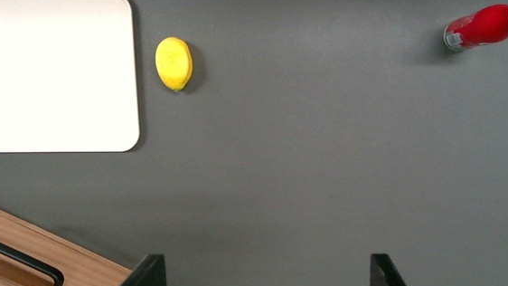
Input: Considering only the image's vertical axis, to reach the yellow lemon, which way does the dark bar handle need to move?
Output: Up.
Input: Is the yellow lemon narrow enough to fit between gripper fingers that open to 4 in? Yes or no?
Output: Yes.
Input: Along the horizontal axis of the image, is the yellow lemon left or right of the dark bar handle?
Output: Right.
